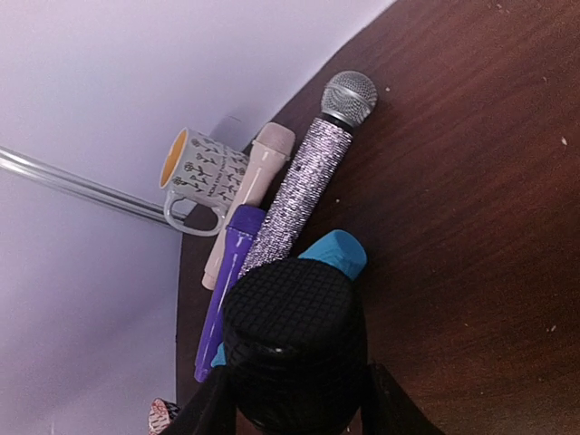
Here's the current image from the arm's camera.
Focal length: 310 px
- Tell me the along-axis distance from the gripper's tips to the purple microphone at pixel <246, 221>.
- approximately 239 millimeters
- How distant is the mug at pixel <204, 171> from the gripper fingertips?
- approximately 309 millimeters
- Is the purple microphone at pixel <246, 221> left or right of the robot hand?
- left
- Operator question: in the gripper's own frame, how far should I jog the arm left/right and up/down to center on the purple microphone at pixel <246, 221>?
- left: 54 millimeters, then down: 52 millimeters
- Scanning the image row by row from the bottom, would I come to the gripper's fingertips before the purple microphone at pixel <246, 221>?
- yes
